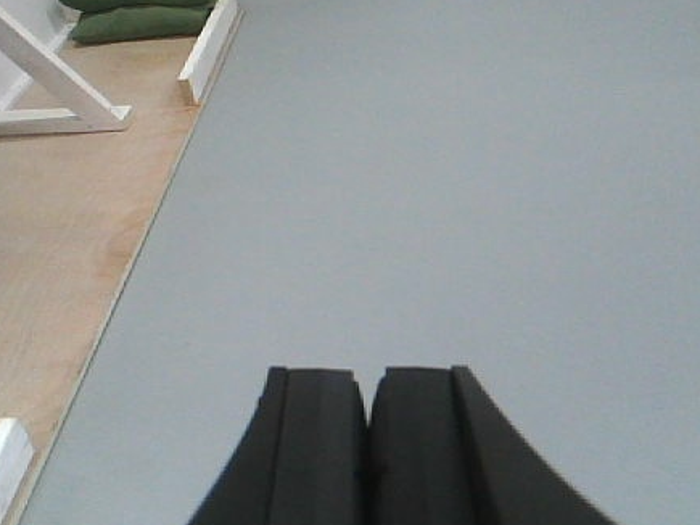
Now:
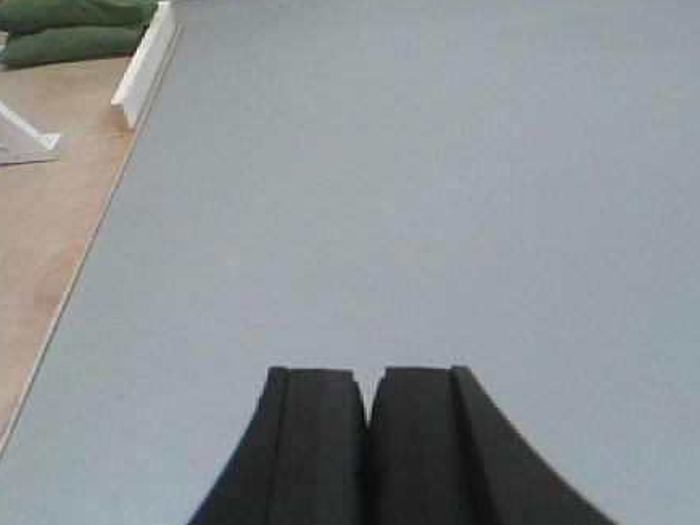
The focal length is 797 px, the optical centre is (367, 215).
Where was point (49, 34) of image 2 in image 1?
[119, 13]
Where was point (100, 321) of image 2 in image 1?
[167, 276]
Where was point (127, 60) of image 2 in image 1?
[193, 40]
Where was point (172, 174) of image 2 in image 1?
[235, 146]
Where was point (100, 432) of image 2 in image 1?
[168, 374]
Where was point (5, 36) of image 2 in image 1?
[78, 14]
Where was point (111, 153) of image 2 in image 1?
[177, 126]
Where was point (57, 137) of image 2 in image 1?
[127, 109]
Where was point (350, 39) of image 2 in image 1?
[405, 25]
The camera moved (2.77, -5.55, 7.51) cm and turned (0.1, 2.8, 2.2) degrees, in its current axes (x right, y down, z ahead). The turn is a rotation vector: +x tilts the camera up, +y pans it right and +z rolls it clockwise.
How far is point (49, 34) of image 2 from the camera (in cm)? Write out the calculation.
Same point in image 1: (119, 13)
Lens distortion: small
Without the rotation = (119, 13) rotated by (-0.1, -2.8, -2.2) degrees = (68, 22)
Disparity in x = 68 - 49 = 19 px
Pixels from centre = 68 - 367 = -299 px
Depth = (focal length * move right - pixels from centre * move ahead) / disparity = (797 * 2.77 - (-299) * 7.51) / 19 = (2207.69 - (-2245.49)) / 19 = 4453.18 / 19 = 234.4 cm
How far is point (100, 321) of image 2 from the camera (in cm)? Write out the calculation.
Same point in image 1: (167, 276)
Lens distortion: small
Without the rotation = (167, 276) rotated by (-0.1, -2.8, -2.2) degrees = (128, 287)
Disparity in y = 287 - 321 = -34 px
Pixels from centre = 287 - 215 = 72 px
Depth = (focal length * move down - pixels from centre * move ahead) / disparity = (797 * (-5.55) - 72 * 7.51) / (-34) = (-4423.35 - 540.72) / (-34) = -4964.07 / (-34) = 146.0 cm
